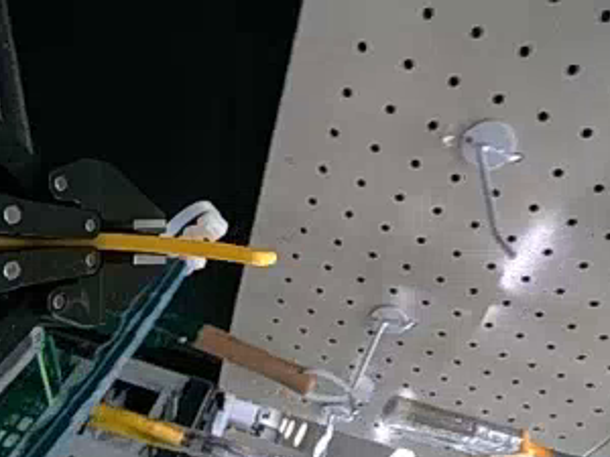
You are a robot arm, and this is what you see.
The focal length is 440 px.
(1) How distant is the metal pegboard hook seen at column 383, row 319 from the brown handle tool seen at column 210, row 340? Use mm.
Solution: 150 millimeters
